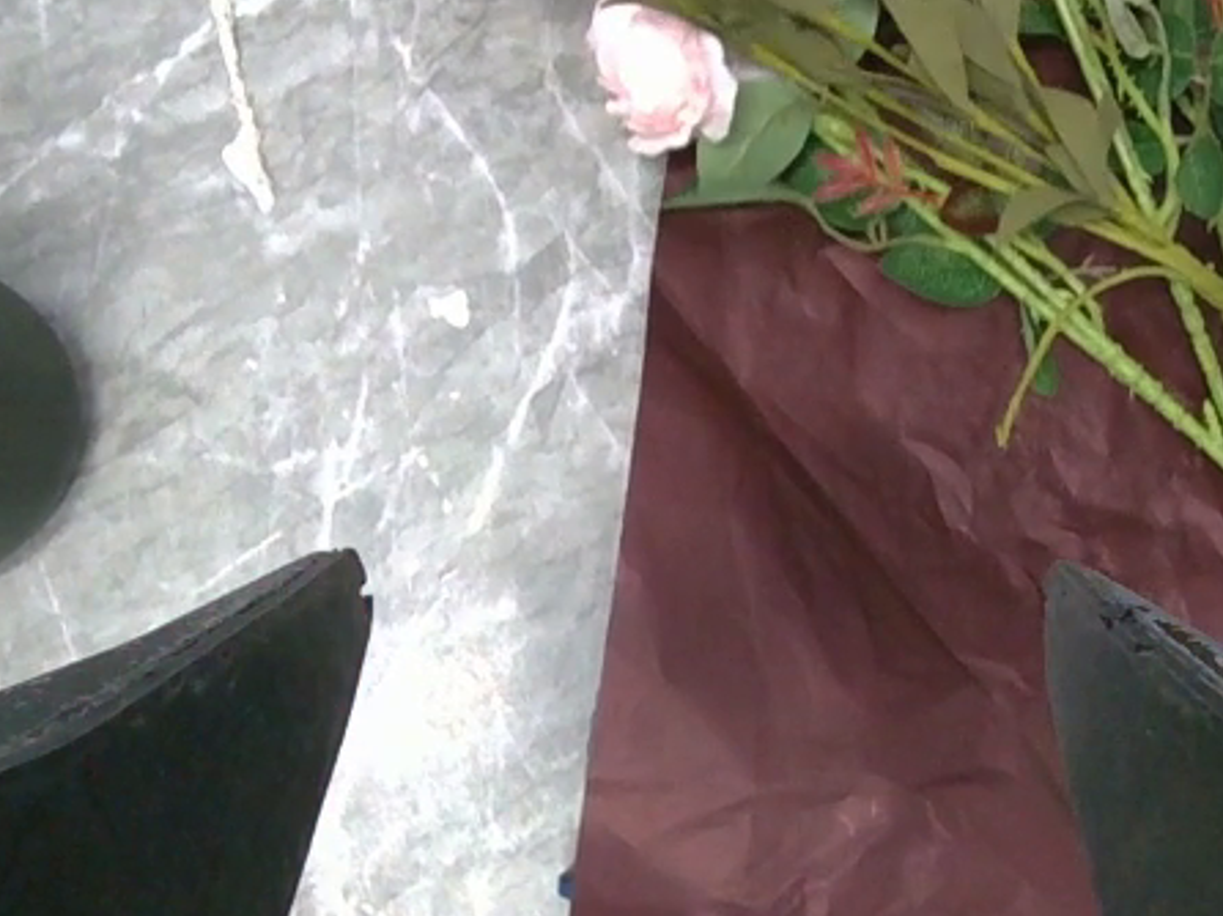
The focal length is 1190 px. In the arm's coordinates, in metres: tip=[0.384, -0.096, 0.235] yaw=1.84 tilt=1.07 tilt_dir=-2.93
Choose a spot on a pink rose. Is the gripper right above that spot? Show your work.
Pink rose: at (667, 75)
Spot straight below the gripper: (662, 625)
Gap right in the image ≈ -0.003 m
Gap up in the image ≈ 0.154 m
Image right, in the arm's axes = (cos(yaw), sin(yaw)) = (cos(1.84), sin(1.84)) = (-0.266, 0.964)
Image up, in the arm's axes = (-sin(yaw), cos(yaw)) = (-0.964, -0.266)
Move = gap right × image right + gap up × image up = -0.003 × (-0.266, 0.964) + 0.154 × (-0.964, -0.266) = (-0.148, -0.044) m
Goal = tip + move = (0.384, -0.096) + (-0.148, -0.044) = (0.236, -0.140) m
Length of the move = √((-0.148)² + (-0.044)²) = 0.154 m
Lined up (within 0.02 m)? 0.154 ≥ 0.02, so no
